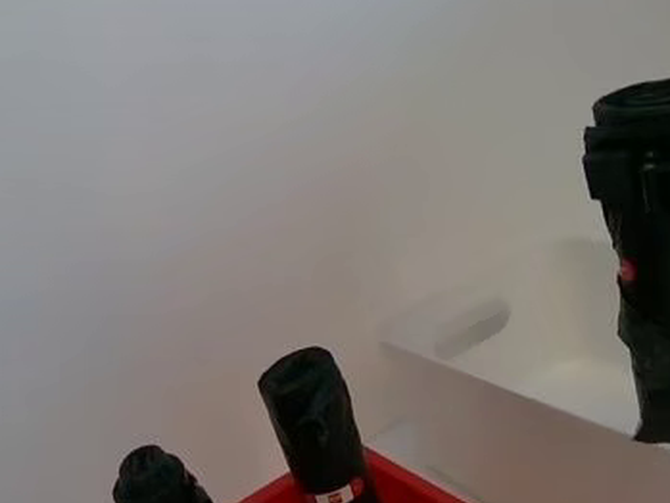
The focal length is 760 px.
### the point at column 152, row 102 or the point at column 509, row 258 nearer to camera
the point at column 152, row 102

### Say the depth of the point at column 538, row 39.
0.666 meters

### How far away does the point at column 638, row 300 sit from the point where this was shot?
0.315 meters

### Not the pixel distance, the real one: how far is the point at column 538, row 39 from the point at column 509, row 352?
0.268 meters

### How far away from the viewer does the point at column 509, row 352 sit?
0.620 meters

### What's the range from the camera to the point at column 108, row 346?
0.499 meters

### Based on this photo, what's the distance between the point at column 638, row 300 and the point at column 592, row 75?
0.441 meters

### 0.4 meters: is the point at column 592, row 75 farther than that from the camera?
yes

